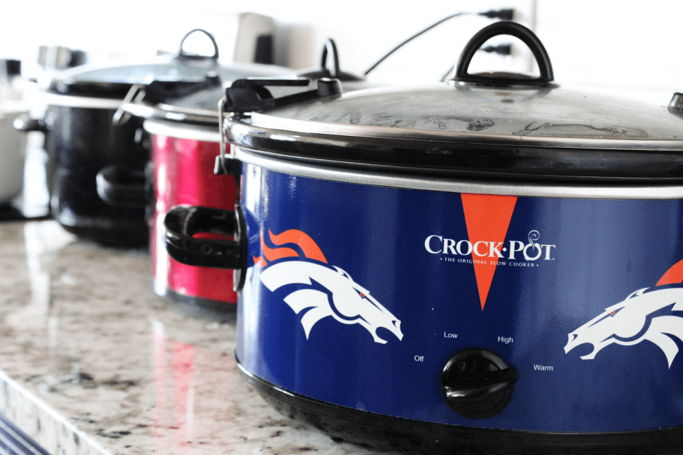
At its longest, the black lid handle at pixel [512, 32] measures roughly 7 cm.
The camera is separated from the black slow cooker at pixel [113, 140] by 137 cm.
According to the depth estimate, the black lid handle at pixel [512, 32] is 86 cm from the camera.
